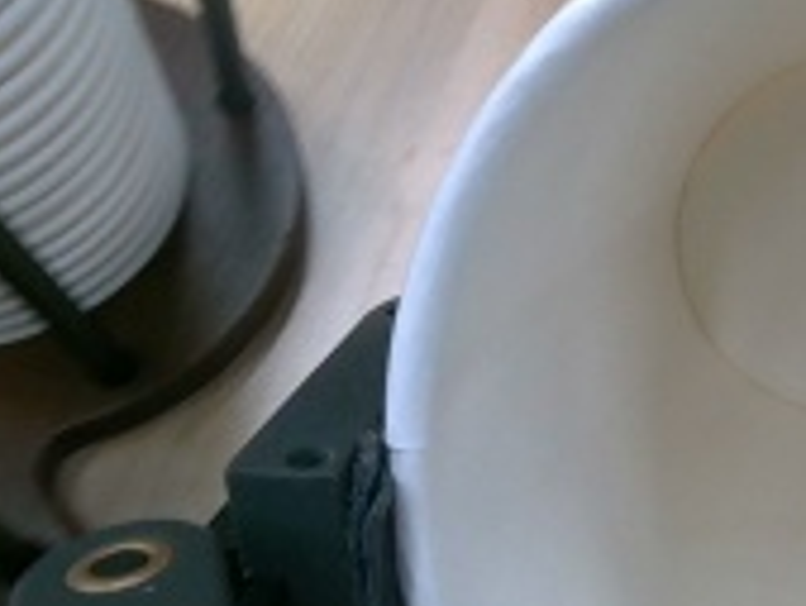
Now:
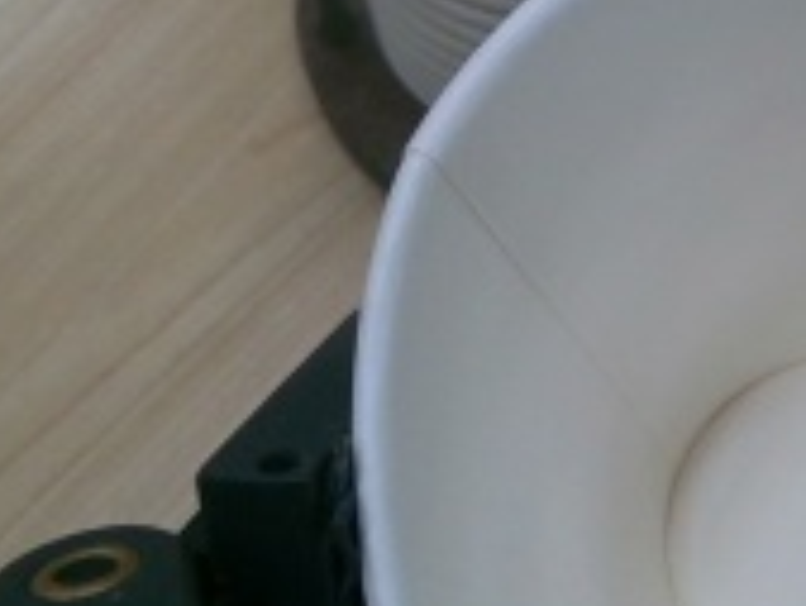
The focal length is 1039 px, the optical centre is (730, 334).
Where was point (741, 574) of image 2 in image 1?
out of view
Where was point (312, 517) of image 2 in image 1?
on the gripper
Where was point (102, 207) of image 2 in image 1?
out of view
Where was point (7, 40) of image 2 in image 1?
out of view
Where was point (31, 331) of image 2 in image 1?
out of view
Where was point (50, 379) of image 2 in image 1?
out of view
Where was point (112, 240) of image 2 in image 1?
out of view
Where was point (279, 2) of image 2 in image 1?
out of view
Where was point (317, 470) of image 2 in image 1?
on the gripper
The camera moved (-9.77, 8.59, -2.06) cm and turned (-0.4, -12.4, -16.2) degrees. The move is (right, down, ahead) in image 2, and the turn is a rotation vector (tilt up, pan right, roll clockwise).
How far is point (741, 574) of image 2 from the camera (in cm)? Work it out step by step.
Same point in image 1: out of view, so can't triangulate
Estimated depth ≈ 11.9 cm
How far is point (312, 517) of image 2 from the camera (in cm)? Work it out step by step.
Same point in image 1: it moves with the camera, so can't triangulate
Estimated depth ≈ 6.8 cm
